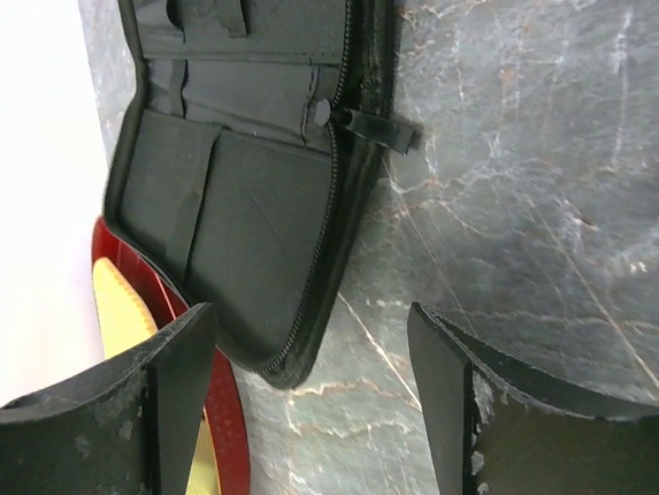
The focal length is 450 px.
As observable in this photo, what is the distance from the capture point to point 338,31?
147mm

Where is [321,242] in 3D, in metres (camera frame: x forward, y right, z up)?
(0.157, -0.003, 0.002)

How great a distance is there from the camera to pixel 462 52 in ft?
0.407

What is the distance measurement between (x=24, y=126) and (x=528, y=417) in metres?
0.538

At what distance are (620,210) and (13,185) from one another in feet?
1.738

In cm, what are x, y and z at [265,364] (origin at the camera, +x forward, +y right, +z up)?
(17.4, -2.5, -4.5)

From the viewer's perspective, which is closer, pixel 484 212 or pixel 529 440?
pixel 529 440

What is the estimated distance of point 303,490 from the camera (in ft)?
0.831

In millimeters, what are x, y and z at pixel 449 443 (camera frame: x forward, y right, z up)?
(105, 28, -46)

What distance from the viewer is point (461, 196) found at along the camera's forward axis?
0.134 m

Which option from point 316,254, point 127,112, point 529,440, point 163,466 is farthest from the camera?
point 127,112

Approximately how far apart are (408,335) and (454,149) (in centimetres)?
6.0

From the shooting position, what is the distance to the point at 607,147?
102 mm

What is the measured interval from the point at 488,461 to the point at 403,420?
9.7cm

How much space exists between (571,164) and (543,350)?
50 mm

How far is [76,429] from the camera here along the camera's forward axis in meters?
0.060

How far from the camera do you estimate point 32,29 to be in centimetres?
44.5

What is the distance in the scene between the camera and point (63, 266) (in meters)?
0.494

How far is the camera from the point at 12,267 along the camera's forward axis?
0.463 meters

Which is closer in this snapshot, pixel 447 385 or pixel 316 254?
pixel 447 385

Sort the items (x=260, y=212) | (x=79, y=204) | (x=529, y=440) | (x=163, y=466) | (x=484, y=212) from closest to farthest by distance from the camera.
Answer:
(x=529, y=440) → (x=163, y=466) → (x=484, y=212) → (x=260, y=212) → (x=79, y=204)

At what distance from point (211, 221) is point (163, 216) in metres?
0.058

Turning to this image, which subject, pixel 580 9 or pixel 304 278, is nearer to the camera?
pixel 580 9
